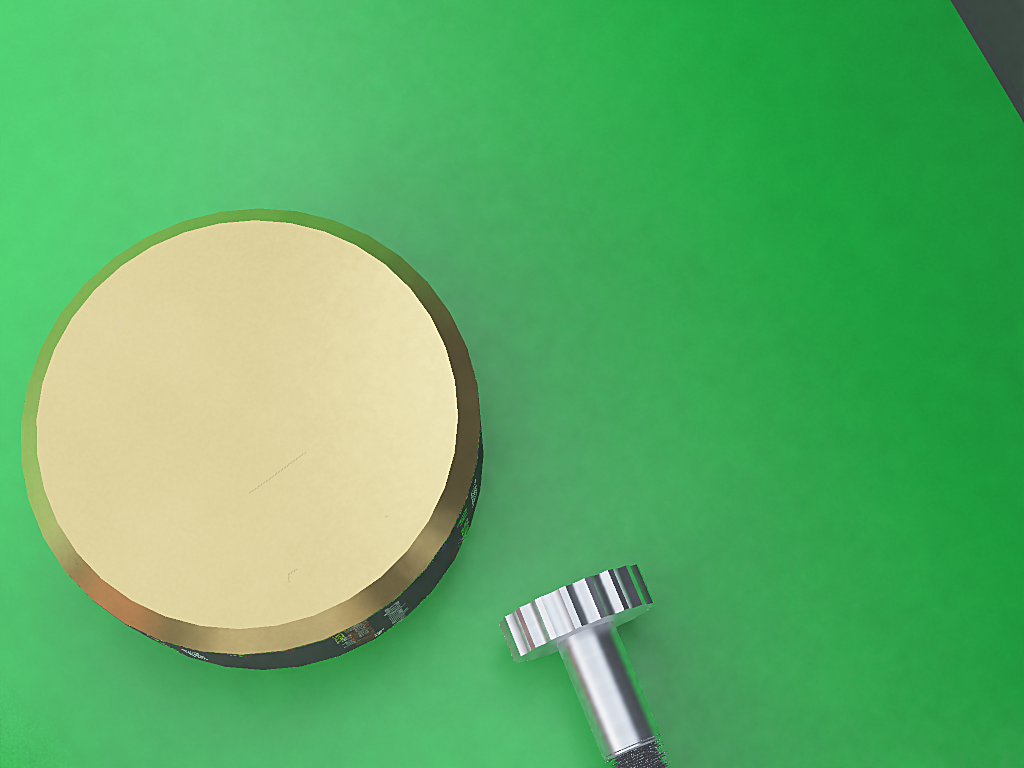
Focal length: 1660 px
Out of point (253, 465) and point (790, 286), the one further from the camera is point (790, 286).
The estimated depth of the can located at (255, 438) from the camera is 30 cm.
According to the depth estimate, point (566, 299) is 35 cm from the camera.
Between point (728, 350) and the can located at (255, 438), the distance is 10 cm.
